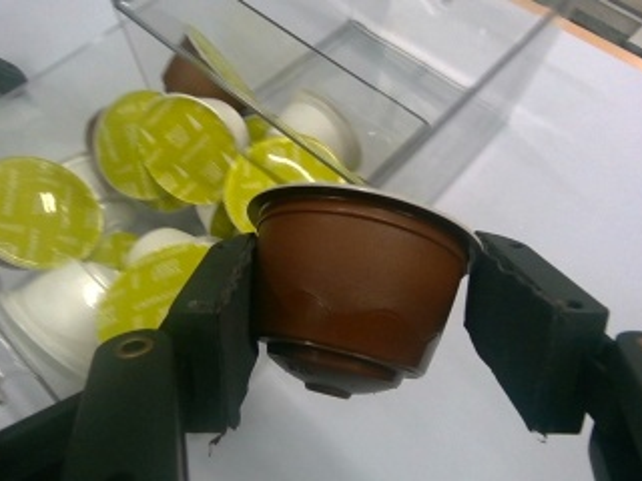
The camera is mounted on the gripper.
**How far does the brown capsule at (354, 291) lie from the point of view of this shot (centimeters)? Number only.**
8

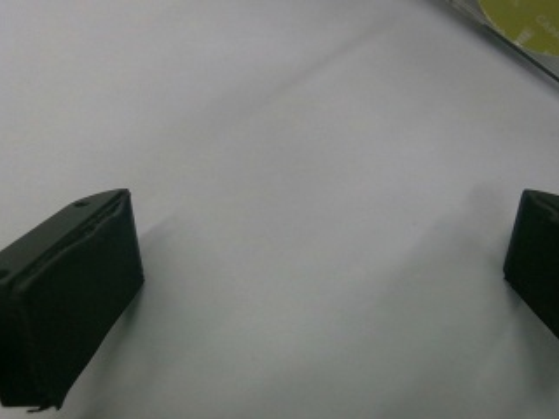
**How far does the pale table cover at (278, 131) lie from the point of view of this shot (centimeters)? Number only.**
11

